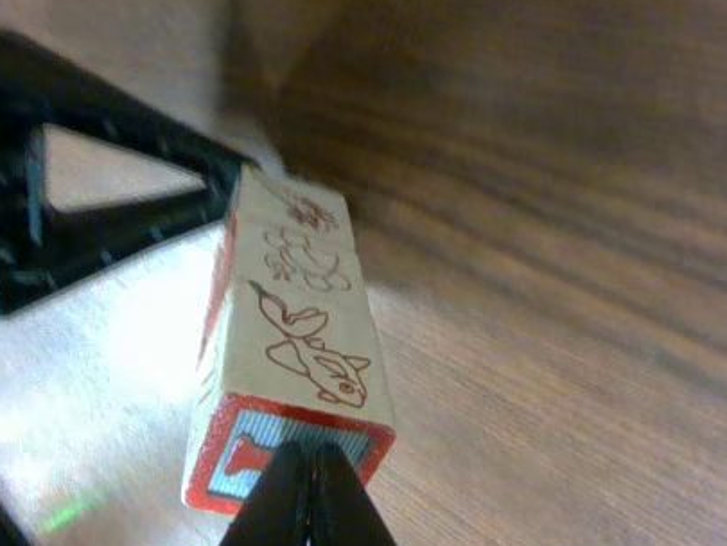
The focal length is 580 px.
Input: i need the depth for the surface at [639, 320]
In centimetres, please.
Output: 13.2 cm.
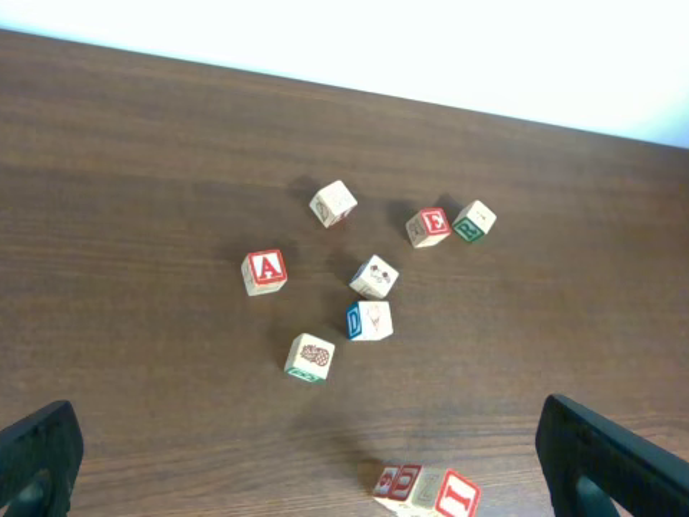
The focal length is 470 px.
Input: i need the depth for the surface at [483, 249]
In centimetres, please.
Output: 55.2 cm.
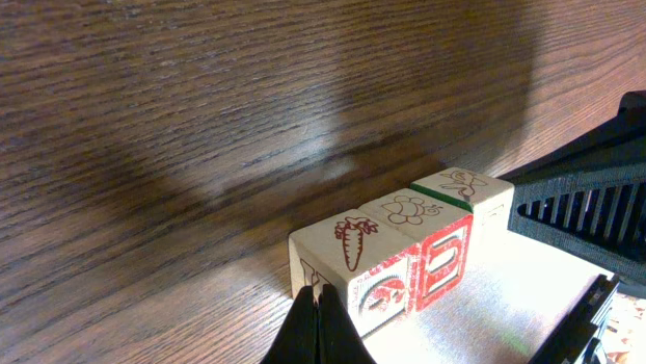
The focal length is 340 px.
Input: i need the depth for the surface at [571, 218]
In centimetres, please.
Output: 14.6 cm.
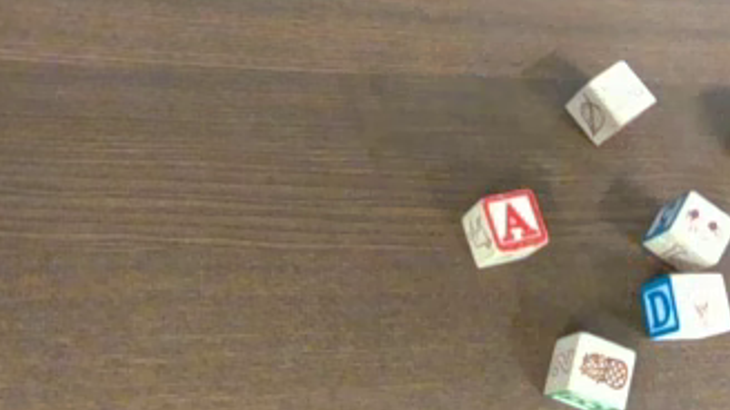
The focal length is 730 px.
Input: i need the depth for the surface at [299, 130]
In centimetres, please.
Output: 40.2 cm.
